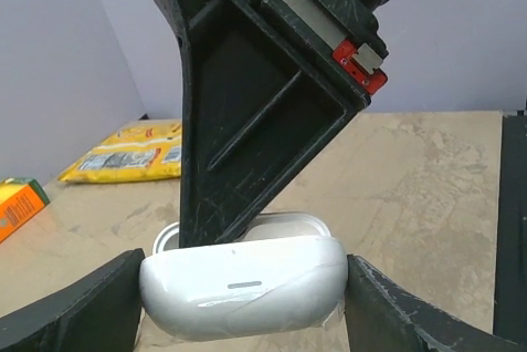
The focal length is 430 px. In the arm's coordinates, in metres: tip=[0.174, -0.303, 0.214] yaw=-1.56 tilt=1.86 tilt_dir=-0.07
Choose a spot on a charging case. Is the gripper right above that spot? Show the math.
Charging case: pixel (277, 279)
Spot straight below the gripper: below the picture
Offset right in the picture ≈ 0.015 m
Offset up in the picture ≈ -0.018 m, after correcting for the viewing angle (in raw pixels, the point is above the landing spot)
Picture right, in the arm's axes = (cos(yaw), sin(yaw)) = (cos(-1.56), sin(-1.56)) = (0.011, -1.000)
Picture up, in the arm's axes = (-sin(yaw), cos(yaw)) = (1.000, 0.011)
Move = offset right * picture right + offset up * picture up = 0.015 * (0.011, -1.000) + (-0.018) * (1.000, 0.011) = (-0.018, -0.015) m
Goal = tip + move = (0.174, -0.303) + (-0.018, -0.015) = (0.156, -0.318) m
Length of the move = sqrt((-0.018)^2 + (-0.015)^2) = 0.023 m
Lined up (within 0.02 m)? 0.023 >= 0.02, so no
